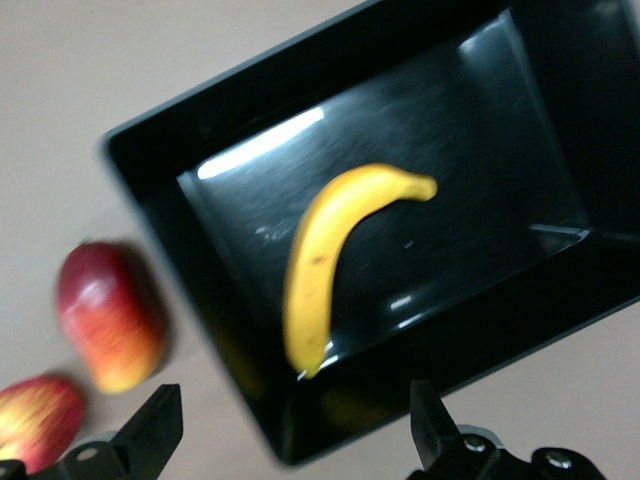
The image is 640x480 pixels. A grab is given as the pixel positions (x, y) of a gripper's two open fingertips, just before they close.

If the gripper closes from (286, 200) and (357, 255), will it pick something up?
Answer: Yes

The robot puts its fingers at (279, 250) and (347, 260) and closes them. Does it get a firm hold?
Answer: Yes

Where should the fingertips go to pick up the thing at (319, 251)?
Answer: [[284, 227], [346, 265]]

